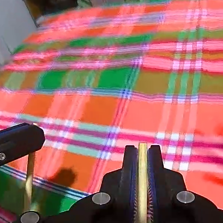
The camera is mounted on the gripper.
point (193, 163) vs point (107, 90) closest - Point (193, 163)
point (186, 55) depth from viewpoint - 302 mm
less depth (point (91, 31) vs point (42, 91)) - Point (42, 91)
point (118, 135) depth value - 258 mm
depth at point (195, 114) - 241 mm
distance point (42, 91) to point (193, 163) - 252 mm
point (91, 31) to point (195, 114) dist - 305 mm
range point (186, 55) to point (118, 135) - 149 mm
